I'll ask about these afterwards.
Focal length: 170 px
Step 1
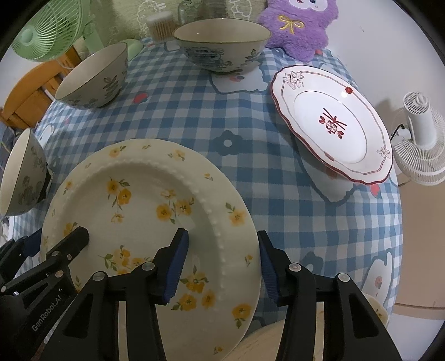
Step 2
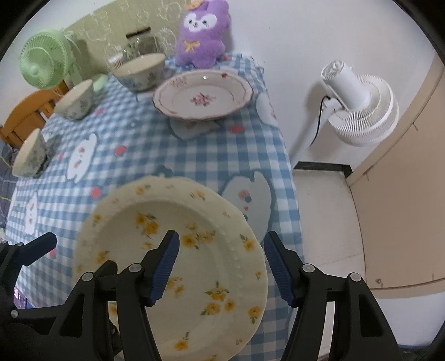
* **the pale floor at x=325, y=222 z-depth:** 36.4 inches
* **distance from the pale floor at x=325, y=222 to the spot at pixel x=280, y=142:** 36.3 inches
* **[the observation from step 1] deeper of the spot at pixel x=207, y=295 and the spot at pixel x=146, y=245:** the spot at pixel x=146, y=245
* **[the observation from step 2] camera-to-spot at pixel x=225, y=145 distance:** 9.5 inches
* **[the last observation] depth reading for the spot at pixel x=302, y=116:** 25.8 inches
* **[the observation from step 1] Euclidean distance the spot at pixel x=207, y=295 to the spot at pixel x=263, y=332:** 1.9 inches
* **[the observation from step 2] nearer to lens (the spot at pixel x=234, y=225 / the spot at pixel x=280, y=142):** the spot at pixel x=234, y=225
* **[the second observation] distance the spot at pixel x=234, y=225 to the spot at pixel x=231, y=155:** 4.5 inches
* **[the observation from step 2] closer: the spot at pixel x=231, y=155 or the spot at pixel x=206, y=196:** the spot at pixel x=206, y=196
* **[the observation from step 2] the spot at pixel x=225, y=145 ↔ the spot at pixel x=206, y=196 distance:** 4.2 inches
